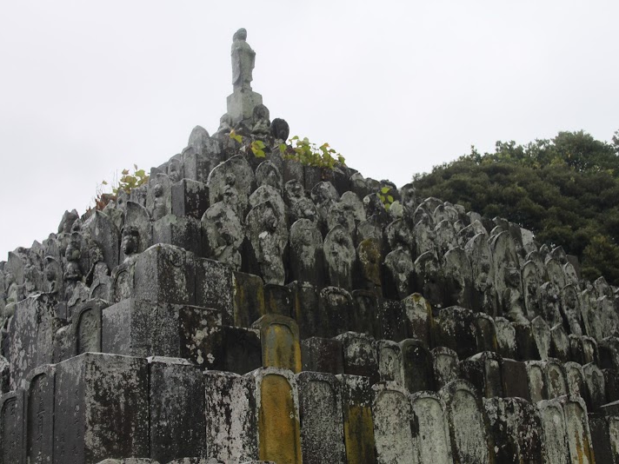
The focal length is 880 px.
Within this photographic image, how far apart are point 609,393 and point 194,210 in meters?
6.04

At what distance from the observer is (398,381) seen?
877 centimetres

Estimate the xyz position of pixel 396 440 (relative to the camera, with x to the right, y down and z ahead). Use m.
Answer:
(0.77, 1.83, 7.74)

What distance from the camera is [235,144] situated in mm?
10603

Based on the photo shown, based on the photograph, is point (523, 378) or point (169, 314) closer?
point (169, 314)

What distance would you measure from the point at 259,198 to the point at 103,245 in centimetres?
174

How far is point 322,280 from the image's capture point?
31.5 feet

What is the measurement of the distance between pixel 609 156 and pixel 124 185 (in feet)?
57.9

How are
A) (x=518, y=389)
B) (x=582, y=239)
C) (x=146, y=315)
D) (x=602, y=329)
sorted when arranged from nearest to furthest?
(x=146, y=315) → (x=518, y=389) → (x=602, y=329) → (x=582, y=239)

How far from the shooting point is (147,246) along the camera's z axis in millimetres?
8571

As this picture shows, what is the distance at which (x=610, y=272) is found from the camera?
57.0 ft

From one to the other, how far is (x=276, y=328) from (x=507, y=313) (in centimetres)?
432

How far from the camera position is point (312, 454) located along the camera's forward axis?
7231 millimetres

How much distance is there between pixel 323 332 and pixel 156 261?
2.05 meters

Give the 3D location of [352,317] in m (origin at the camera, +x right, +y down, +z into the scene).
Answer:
(0.45, 0.90, 9.30)

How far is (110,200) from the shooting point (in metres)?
11.0

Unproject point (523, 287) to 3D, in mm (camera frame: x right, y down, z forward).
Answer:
(2909, 749, 11956)

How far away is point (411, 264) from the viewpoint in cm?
1044

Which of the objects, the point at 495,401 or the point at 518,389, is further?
the point at 518,389

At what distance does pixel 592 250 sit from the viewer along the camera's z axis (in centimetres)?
1788

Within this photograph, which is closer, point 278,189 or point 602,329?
point 278,189

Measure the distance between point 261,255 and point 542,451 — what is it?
11.2 ft

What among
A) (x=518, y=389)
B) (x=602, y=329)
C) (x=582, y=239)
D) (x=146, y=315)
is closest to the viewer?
(x=146, y=315)
